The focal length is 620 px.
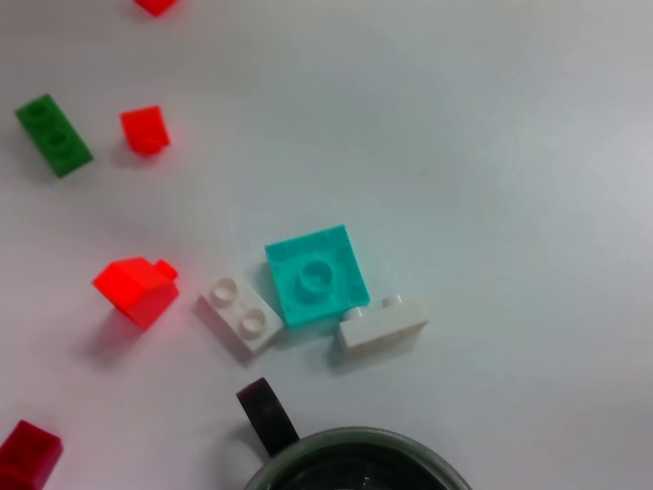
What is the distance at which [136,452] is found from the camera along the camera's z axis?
0.217 meters

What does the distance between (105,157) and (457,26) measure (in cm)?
16.5

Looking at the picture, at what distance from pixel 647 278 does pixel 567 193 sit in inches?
1.78

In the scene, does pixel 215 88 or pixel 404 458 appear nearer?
pixel 404 458

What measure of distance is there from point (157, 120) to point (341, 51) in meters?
0.088

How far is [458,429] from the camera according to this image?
22.6 centimetres

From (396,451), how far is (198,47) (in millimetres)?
187

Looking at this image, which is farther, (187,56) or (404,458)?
(187,56)

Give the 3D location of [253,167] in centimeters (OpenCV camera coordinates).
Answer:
(-2.7, -3.4, 25.6)

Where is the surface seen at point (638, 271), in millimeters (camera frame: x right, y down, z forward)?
(127, 9, 250)

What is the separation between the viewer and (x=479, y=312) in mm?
241

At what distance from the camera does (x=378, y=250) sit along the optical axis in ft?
0.810

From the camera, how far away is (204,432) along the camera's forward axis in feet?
0.724

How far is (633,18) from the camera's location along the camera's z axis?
0.952ft

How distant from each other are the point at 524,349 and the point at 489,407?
2.7cm

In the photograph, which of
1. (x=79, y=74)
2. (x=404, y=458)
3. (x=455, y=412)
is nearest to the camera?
(x=404, y=458)

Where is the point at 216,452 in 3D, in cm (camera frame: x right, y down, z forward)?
(-3.6, 7.1, 21.9)

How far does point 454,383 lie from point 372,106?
12.0 cm

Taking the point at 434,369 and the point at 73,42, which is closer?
the point at 434,369

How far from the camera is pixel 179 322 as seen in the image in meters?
0.233

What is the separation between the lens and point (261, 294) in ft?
0.782

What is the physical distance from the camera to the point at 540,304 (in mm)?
243

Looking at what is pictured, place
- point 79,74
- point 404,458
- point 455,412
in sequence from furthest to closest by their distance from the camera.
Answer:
point 79,74 > point 455,412 > point 404,458
